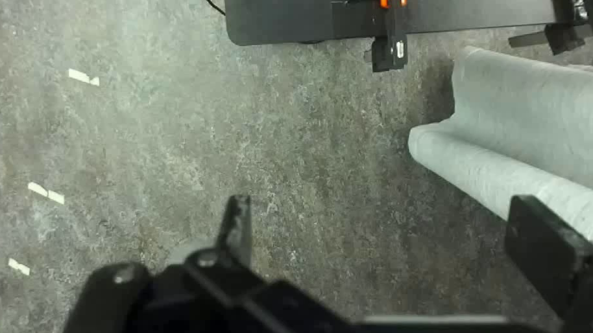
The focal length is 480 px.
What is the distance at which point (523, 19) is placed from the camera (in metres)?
0.567

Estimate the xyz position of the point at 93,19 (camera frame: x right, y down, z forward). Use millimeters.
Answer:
(-618, -450, 1420)

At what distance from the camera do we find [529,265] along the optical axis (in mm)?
147

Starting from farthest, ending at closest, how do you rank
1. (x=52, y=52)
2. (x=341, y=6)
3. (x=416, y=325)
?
(x=52, y=52), (x=341, y=6), (x=416, y=325)

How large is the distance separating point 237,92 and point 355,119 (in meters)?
0.374

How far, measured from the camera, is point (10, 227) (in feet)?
5.078

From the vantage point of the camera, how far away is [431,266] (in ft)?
5.209

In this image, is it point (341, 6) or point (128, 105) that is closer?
point (341, 6)

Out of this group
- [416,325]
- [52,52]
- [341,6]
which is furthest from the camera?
[52,52]

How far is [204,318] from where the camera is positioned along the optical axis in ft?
0.381

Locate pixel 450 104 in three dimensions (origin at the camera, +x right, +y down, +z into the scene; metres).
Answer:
(0.471, -0.191, 1.463)

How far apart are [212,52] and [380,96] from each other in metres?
0.532

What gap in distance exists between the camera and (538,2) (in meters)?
0.563

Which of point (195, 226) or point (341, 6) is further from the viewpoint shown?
point (195, 226)

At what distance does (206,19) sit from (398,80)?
610mm

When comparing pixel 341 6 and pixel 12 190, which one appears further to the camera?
pixel 12 190

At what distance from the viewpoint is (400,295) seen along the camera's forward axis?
5.285 ft

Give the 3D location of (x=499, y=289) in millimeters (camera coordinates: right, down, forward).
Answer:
(670, 407, 1606)

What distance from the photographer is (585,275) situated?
10.5cm

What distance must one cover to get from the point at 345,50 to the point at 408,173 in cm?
43.1

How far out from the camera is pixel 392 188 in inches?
59.87

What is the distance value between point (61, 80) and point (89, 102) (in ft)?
0.359

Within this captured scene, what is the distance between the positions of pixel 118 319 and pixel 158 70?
56.96 inches
